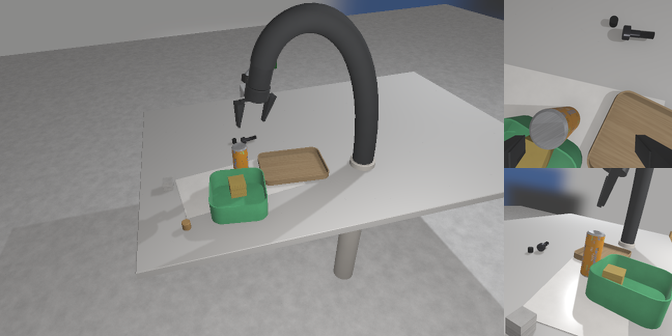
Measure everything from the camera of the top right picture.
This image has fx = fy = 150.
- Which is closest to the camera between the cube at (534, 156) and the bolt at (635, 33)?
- The cube.
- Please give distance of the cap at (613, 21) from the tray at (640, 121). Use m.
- About 0.221 meters.
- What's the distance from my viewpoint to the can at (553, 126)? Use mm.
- About 195 millimeters.
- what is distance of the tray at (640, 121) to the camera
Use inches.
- About 12.3 inches.
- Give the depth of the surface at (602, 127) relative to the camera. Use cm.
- About 30.0 centimeters.
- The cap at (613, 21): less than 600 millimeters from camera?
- Yes.
